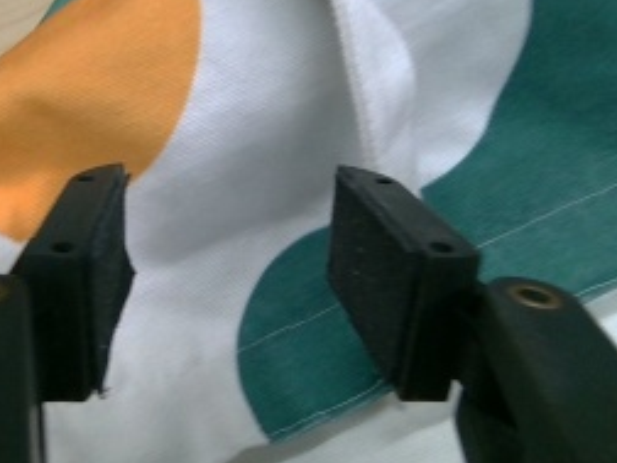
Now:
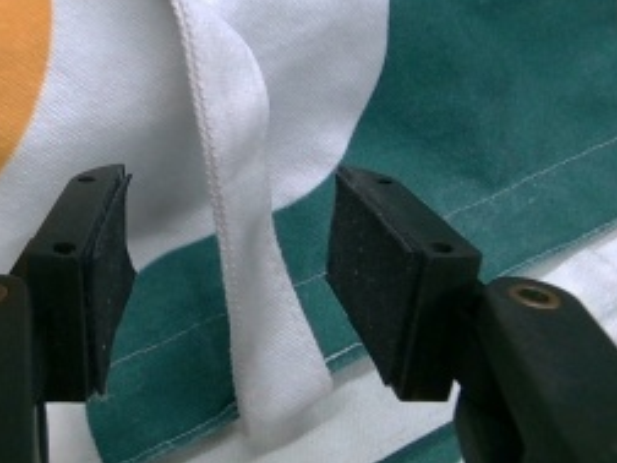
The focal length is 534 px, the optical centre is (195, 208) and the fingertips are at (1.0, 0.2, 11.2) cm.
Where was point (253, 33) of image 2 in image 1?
[392, 13]
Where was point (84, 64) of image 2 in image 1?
[232, 55]
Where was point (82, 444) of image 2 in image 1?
[240, 412]
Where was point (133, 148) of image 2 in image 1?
[276, 131]
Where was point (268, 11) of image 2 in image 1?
out of view
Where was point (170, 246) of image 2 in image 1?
[309, 227]
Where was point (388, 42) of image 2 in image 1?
[531, 13]
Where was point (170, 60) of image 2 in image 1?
[312, 45]
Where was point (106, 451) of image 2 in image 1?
[264, 419]
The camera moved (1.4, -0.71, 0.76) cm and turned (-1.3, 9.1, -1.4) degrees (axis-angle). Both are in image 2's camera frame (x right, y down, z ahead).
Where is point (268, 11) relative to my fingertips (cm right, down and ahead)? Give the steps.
Same point in image 1: out of view, so can't triangulate
Depth ≈ 13.9 cm
Right of the camera = (x - centre x) · depth / focal length = (268 - 195) · 13.9 / 534 = 1.9 cm
Down from the camera = (y - centre y) · depth / focal length = (11 - 208) · 13.9 / 534 = -5.1 cm
From the fingertips = (right, down, depth) - fingertips = (1.9, -5.1, 13.9) - (1.0, 0.2, 11.2) = (0.9, -5.3, 2.7) cm
Would the fingertips close on that exact spot? no
